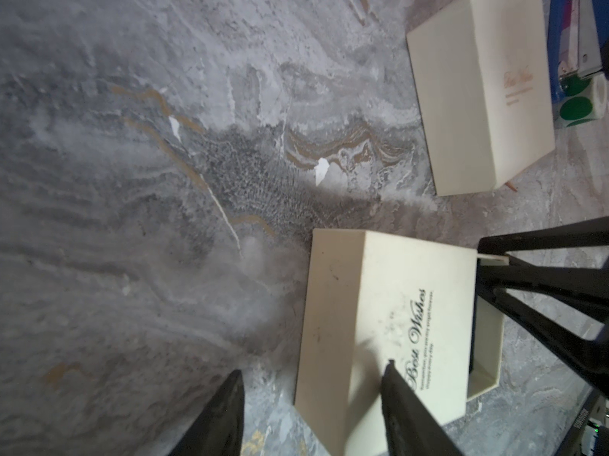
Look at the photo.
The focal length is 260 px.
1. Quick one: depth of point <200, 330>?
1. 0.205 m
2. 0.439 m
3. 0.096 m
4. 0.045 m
3. 0.096 m
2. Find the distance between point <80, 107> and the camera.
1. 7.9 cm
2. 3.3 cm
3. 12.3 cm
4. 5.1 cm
1. 7.9 cm
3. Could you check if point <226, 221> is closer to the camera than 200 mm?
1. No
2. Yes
2. Yes
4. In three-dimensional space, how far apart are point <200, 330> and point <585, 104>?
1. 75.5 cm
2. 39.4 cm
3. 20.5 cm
2. 39.4 cm
